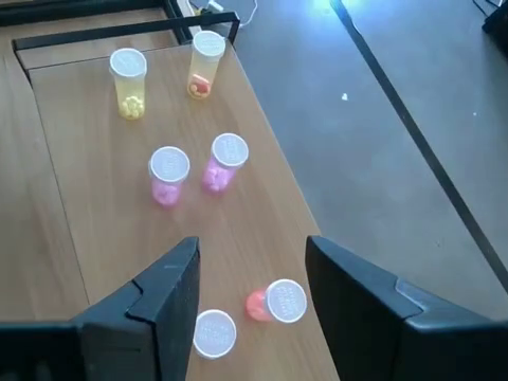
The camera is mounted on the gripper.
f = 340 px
Question: need to line up on the red-orange bottle at (274, 303), how much each way
[A] right: 19 mm, down: 84 mm
[B] right: 19 mm, up: 84 mm
Answer: [A]

Question: Along the gripper's pointing direction, how far is the fingertip plane from the red-orange bottle at (274, 303)?
[A] 150 mm
[B] 79 mm
Answer: [B]

